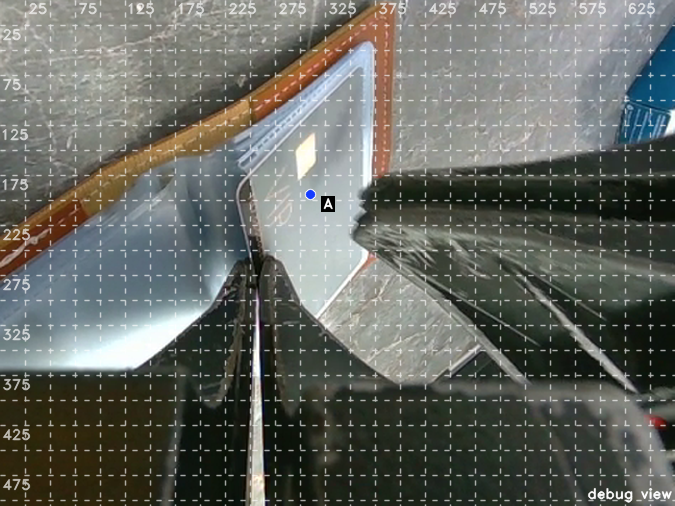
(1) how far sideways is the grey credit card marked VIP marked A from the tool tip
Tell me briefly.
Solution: Around 0.6 inches right.
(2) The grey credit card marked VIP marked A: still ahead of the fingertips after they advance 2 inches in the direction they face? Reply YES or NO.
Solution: NO
